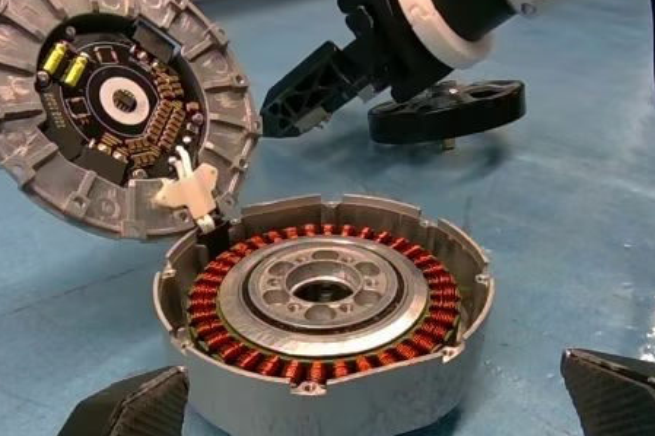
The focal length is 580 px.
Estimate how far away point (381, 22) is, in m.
0.25
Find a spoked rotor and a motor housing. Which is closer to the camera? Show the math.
Spoked rotor: at (445, 111), depth ≈ 27.5 cm
Motor housing: at (324, 320), depth ≈ 15.5 cm
Comparison: 15.5 < 27.5
Closer: motor housing
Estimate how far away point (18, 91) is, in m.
0.15
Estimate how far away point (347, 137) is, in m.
0.32
